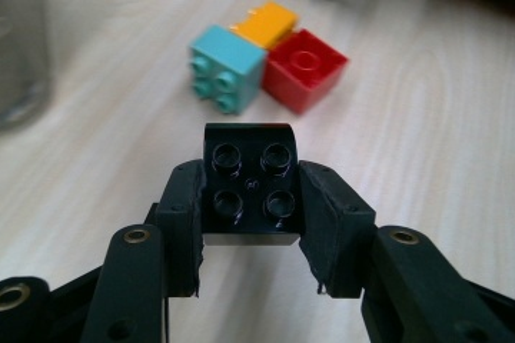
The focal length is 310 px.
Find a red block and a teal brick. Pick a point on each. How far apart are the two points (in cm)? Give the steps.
Red block: pixel (305, 65), depth ≈ 16.3 cm
Teal brick: pixel (228, 59), depth ≈ 14.3 cm
Difference across the image ≈ 4.1 cm
Depth difference = 16.3 - 14.3 = 2.0 cm
Distance = √(difference across the image² + depth difference²) = √(4.1² + 2.0²) = 4.6 cm
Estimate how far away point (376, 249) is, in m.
0.069
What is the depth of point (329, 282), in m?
0.077
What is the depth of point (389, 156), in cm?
15.9
